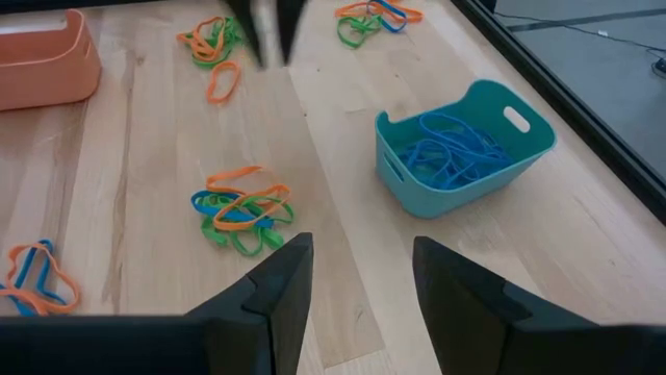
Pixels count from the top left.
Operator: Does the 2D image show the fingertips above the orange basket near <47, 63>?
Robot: No.
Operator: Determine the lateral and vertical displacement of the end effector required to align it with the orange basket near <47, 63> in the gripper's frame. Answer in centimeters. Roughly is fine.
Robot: It's 29 cm left and 6 cm up in the gripper's frame.
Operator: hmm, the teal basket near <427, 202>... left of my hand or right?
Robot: Right, no doubt.
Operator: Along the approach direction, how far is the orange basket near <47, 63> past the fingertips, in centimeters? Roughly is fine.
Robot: I'd say 26 cm.
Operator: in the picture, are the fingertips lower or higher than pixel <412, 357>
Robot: The fingertips are higher in the picture.
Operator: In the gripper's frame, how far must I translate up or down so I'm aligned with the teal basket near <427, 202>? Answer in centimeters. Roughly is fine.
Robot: The gripper's vertical error to the teal basket near <427, 202>, expressed in its own frame, is 5 cm down.
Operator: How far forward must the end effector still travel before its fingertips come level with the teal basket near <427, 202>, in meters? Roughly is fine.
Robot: About 0.16 m along the axis.
